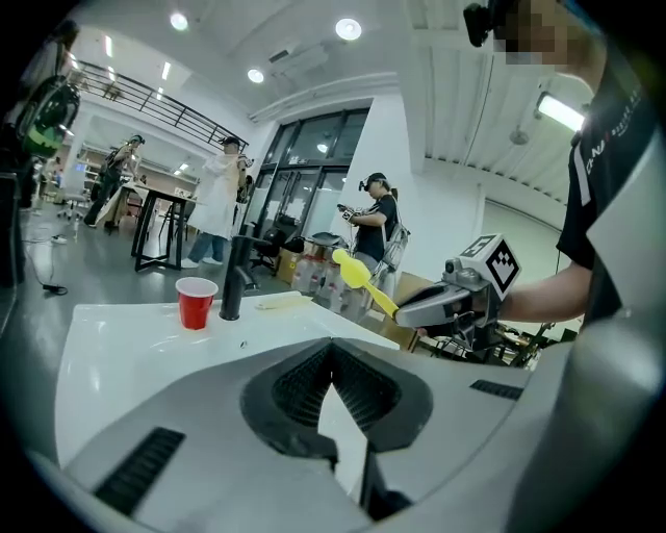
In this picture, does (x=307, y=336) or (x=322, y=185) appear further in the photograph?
(x=322, y=185)

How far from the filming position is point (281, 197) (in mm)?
3869

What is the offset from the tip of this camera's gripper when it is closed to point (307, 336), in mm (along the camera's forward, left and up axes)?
(241, 61, -121)

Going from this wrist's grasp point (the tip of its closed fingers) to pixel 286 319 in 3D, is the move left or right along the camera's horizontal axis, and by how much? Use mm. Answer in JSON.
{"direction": "left", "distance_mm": 121}

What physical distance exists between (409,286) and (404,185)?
162.8 cm

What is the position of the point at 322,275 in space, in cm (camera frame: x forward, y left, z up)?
(226.4, 11.2, -17.4)

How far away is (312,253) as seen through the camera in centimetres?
247.9

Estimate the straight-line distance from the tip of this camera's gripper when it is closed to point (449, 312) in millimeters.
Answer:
152

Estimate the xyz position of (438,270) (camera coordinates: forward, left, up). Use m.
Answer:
(2.011, -1.578, -0.099)

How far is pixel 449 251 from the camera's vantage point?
195.8 cm

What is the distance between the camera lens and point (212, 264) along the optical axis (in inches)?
73.36

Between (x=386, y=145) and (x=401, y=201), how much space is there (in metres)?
1.224

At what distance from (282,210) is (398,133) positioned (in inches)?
122.62

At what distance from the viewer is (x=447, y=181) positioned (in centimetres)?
197.2

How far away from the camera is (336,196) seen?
3234 millimetres

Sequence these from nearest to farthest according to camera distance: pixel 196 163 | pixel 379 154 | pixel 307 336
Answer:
pixel 307 336, pixel 379 154, pixel 196 163

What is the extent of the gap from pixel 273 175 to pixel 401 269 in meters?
4.153

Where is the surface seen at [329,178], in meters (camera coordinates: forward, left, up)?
(3.417, 0.008, 1.991)

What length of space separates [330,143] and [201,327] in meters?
4.399

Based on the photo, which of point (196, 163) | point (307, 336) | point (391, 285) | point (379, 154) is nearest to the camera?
point (307, 336)

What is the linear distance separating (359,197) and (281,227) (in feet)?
4.845

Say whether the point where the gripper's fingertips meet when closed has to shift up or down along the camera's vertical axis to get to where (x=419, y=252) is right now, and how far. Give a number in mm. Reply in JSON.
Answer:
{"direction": "up", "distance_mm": 216}

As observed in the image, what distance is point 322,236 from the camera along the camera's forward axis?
212.8cm

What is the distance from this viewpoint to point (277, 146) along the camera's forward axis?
4158 mm

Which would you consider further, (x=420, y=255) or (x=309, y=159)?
(x=309, y=159)

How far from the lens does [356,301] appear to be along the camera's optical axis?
134.0 centimetres

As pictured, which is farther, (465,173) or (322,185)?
(322,185)
